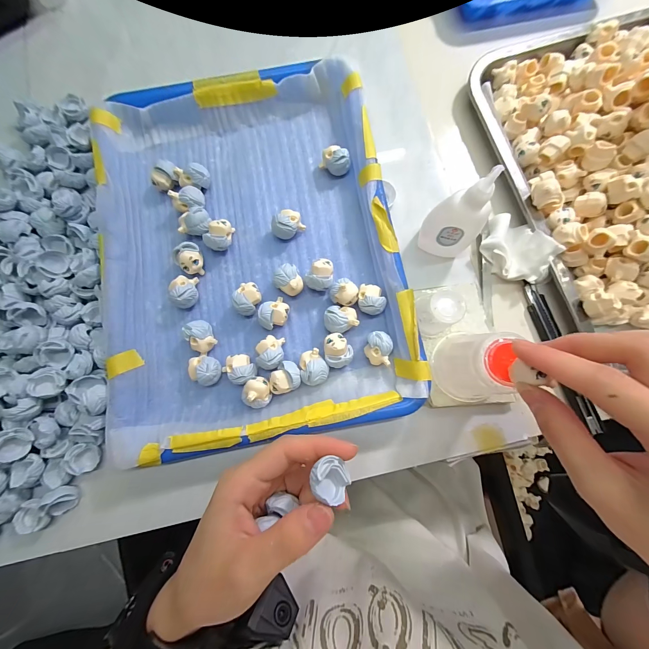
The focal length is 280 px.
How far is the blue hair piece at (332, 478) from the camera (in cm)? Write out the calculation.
Edges: (330, 455), (330, 507)
Physical span ≈ 2.9 cm
Apparent span = 507 - 455 = 52 px
Depth = focal length × physical span / apparent span = 280 × 2.9 / 52 = 15.6 cm
